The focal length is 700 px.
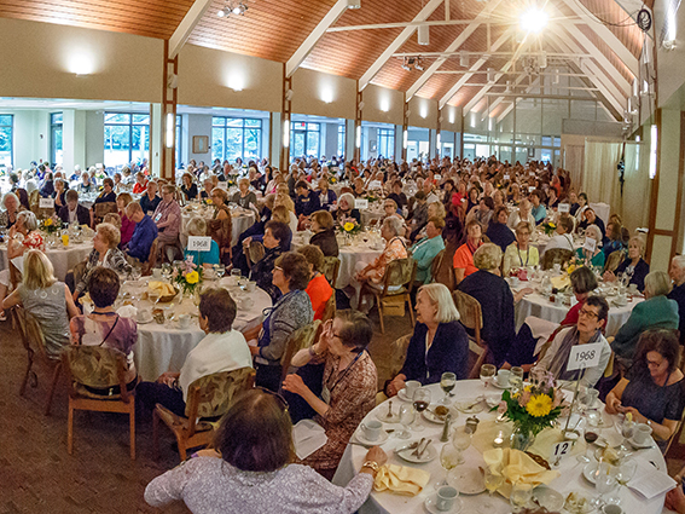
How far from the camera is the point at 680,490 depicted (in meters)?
3.14

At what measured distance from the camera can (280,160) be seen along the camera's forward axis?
19.3 m

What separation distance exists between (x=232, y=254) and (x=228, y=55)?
8672mm

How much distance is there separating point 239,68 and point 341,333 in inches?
579

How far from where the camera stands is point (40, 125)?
83.7 feet

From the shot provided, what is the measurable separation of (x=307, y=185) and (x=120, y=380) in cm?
809

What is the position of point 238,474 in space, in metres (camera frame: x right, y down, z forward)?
(-0.35, 0.74, 2.39)

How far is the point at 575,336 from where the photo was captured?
4323 millimetres

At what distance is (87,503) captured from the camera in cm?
410

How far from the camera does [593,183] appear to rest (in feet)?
54.9

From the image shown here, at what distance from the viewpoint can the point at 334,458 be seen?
11.5 ft

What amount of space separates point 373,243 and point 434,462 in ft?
20.3

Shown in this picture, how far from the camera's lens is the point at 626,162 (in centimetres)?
1557

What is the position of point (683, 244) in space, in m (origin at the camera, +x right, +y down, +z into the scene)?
(6.98, -0.25, 14.19)

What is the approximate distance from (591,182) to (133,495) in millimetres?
14921

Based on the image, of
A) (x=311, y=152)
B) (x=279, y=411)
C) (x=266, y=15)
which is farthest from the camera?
(x=311, y=152)

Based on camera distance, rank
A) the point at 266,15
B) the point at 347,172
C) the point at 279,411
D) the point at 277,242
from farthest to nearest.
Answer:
the point at 347,172 > the point at 266,15 > the point at 277,242 > the point at 279,411

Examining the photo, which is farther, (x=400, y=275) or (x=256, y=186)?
(x=256, y=186)

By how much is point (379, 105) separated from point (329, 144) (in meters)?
7.94

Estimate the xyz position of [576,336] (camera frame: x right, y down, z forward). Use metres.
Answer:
(1.46, 0.50, 4.31)

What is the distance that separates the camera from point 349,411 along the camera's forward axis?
11.6ft

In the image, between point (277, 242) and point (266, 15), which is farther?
point (266, 15)
